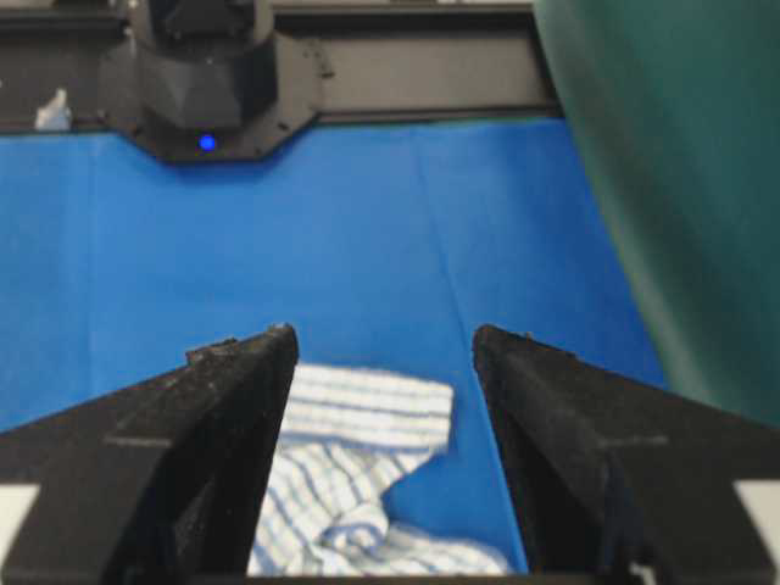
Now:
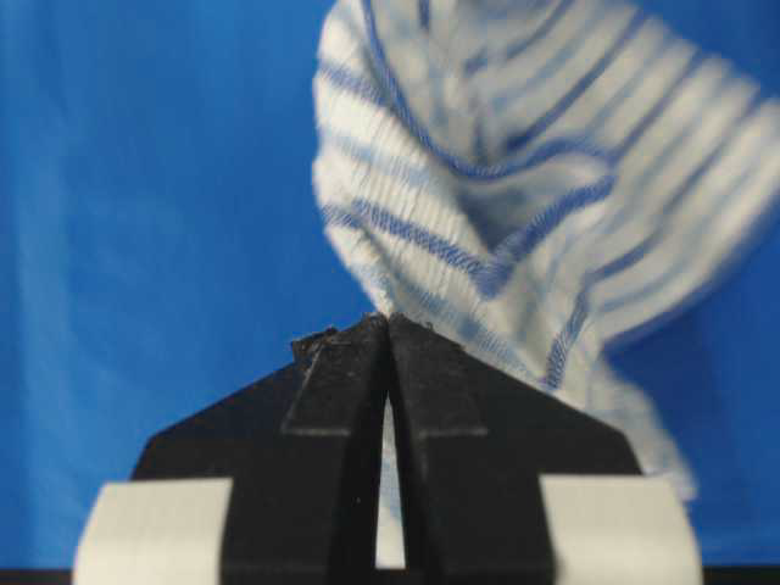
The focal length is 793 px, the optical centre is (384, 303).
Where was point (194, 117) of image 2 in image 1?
hidden
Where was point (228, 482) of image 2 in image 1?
on the gripper
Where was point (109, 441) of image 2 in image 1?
out of view
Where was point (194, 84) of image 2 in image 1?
hidden
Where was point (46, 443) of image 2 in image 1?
out of view
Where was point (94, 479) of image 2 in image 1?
out of view
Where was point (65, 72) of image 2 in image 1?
hidden
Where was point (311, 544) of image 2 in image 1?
on the gripper
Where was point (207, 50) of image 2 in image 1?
hidden
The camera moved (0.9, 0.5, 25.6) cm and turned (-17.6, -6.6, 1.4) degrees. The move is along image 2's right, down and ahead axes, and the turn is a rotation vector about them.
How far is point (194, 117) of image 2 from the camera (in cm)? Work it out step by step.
Match in image 1: hidden, so can't triangulate
Depth by eye ≈ 29.2 cm
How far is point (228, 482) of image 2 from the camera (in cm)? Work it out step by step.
Match in image 1: it moves with the camera, so can't triangulate
Depth by eye ≈ 7.9 cm
